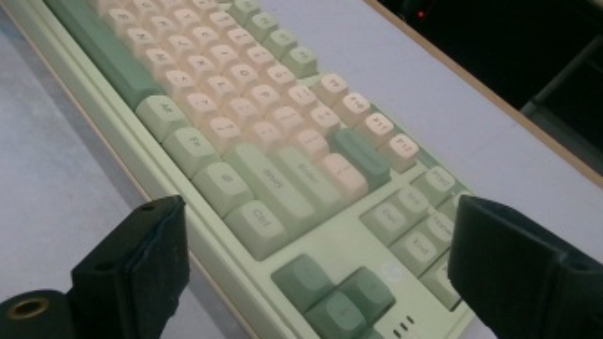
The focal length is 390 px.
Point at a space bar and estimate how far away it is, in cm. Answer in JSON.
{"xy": [112, 58], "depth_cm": 18.9}
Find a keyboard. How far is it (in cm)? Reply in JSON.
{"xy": [239, 128], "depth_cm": 19.4}
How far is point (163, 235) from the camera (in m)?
0.082
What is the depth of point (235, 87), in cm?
21.1
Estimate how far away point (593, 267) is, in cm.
6.8
